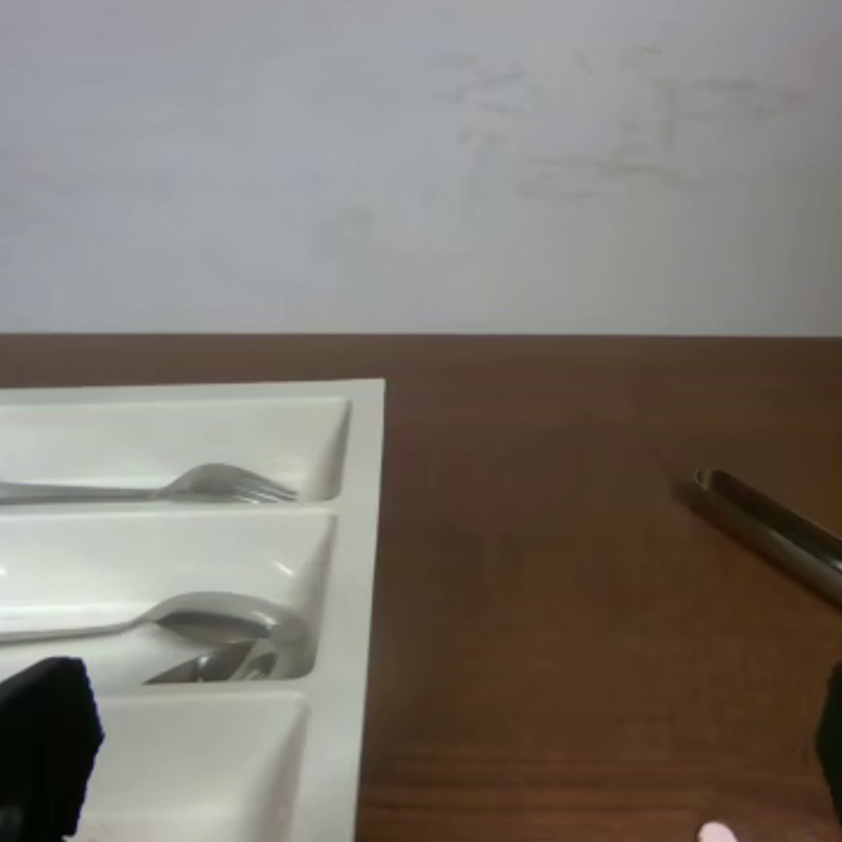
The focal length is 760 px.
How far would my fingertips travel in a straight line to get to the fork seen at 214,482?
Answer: 354 millimetres.
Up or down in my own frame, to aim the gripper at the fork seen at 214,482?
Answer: Down.
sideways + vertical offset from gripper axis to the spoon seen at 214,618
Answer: 104 millimetres left, then 145 millimetres down.
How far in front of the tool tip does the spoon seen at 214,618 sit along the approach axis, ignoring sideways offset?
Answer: 191 millimetres.
